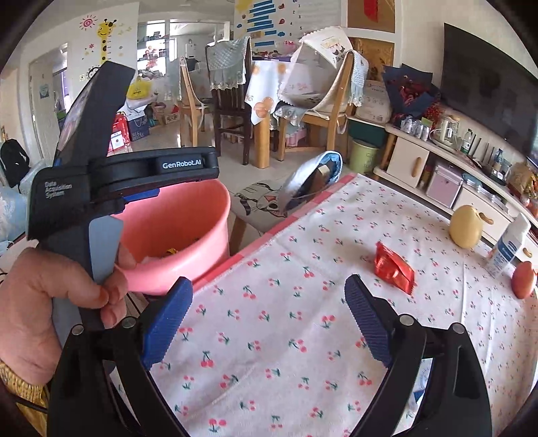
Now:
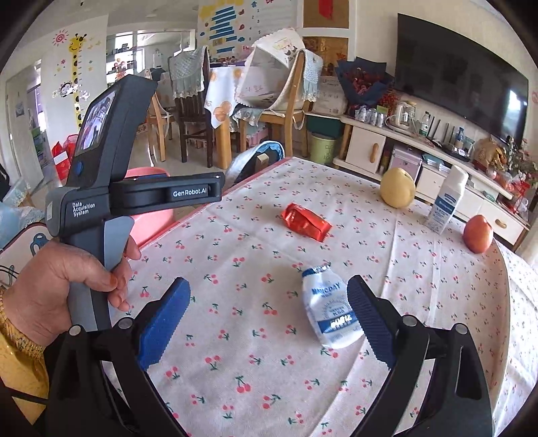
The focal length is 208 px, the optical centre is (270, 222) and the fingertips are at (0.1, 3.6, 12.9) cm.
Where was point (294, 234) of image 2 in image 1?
[382, 283]
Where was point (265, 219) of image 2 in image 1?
[349, 260]
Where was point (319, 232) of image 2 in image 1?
[407, 282]
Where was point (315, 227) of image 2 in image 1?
[404, 276]
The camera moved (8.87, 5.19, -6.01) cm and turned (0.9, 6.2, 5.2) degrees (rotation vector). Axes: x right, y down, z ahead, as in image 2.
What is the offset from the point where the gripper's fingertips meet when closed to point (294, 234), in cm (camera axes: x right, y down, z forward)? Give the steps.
In image 1: (382, 283)
Lens distortion: too large to triangulate
Depth by eye ≈ 30.3 cm
Right of the camera = (x − centre x) × depth / focal length = (294 − 270) × 30.3 / 208 = 3.5 cm
Down from the camera = (y − centre y) × depth / focal length = (234 − 222) × 30.3 / 208 = 1.7 cm
Offset = (right, down, depth) − fingertips = (3.5, 1.7, 30.3) − (0.1, 3.6, 12.9) = (3.4, -1.9, 17.4) cm
Would closing now pinch that exact spot? no
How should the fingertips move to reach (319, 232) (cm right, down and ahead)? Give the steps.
In image 1: (407, 282)
Lens distortion: too large to triangulate
Depth by eye ≈ 29.4 cm
Right of the camera = (x − centre x) × depth / focal length = (319 − 270) × 29.4 / 208 = 6.9 cm
Down from the camera = (y − centre y) × depth / focal length = (232 − 222) × 29.4 / 208 = 1.4 cm
Offset = (right, down, depth) − fingertips = (6.9, 1.4, 29.4) − (0.1, 3.6, 12.9) = (6.8, -2.2, 16.5) cm
Would closing now pinch that exact spot? no
